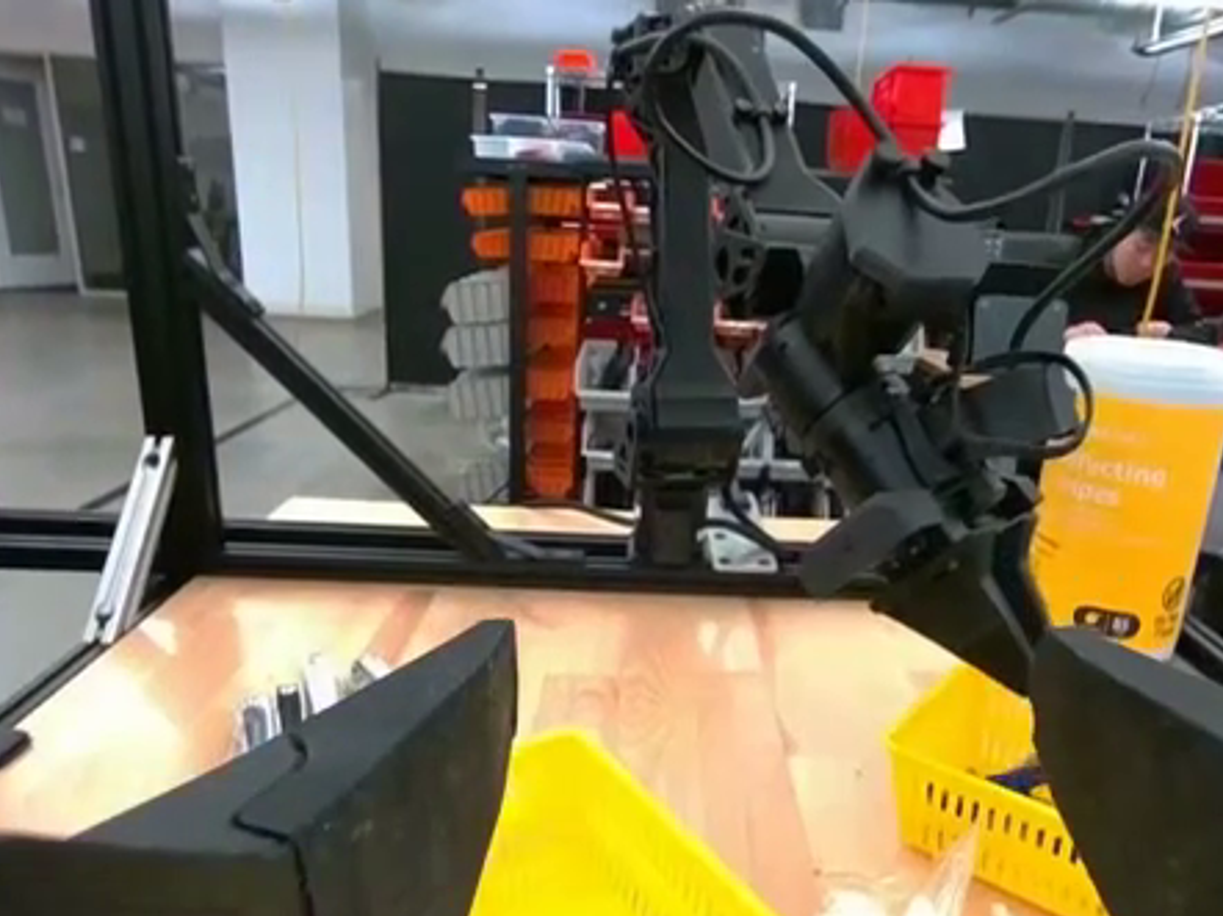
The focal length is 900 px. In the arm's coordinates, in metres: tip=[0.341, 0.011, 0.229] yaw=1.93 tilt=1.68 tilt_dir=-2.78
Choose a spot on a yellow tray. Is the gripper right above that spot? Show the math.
Yellow tray: pixel (615, 911)
Where the gripper would land: below the picture
Gap right in the picture ≈ -0.027 m
Gap up in the picture ≈ 0.214 m
Picture right, in the arm's axes = (cos(yaw), sin(yaw)) = (cos(1.93), sin(1.93)) = (-0.352, 0.936)
Picture up, in the arm's axes = (-sin(yaw), cos(yaw)) = (-0.936, -0.352)
Move = gap right × picture right + gap up × picture up = -0.027 × (-0.352, 0.936) + 0.214 × (-0.936, -0.352) = (-0.191, -0.101) m
Goal = tip + move = (0.341, 0.011) + (-0.191, -0.101) = (0.150, -0.090) m
Distance to move = √((-0.191)² + (-0.101)²) = 0.216 m
Lined up (within 0.02 m)? 0.216 ≥ 0.02, so no
